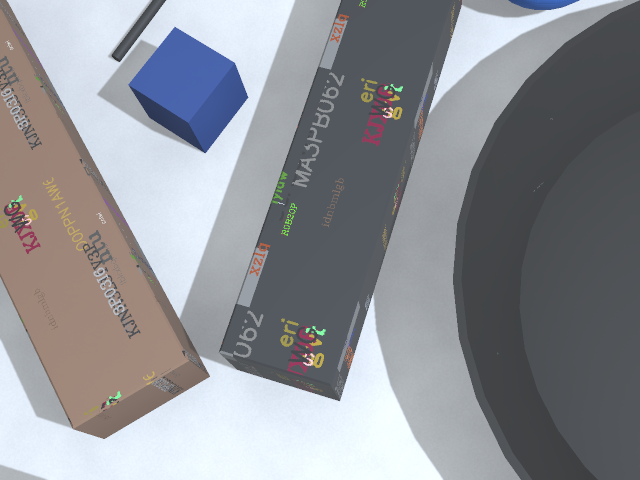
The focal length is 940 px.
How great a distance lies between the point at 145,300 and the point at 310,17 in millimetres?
153

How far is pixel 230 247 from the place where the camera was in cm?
38.6

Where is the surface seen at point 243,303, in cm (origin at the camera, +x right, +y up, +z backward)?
(-2.8, -2.3, -33.9)

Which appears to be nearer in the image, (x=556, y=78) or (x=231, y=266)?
(x=556, y=78)

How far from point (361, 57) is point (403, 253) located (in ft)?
0.261

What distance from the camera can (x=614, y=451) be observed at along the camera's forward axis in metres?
0.343

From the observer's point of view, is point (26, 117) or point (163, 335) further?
point (26, 117)

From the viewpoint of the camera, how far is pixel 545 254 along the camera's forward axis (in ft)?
1.206

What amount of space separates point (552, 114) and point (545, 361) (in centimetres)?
9.5

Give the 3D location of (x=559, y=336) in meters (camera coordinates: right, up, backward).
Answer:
(0.092, -0.037, -0.357)

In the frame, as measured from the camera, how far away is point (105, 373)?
1.107ft

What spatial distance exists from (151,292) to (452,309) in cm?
11.7

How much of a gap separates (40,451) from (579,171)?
0.793 ft

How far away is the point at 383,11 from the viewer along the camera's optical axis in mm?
369

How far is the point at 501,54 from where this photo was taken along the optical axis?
400mm

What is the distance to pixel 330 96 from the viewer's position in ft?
1.182

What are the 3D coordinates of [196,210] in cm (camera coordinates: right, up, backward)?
(-5.2, 1.2, -39.3)

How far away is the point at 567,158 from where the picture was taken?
376 millimetres

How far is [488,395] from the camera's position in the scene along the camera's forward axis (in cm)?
31.6

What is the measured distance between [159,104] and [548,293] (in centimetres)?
17.1
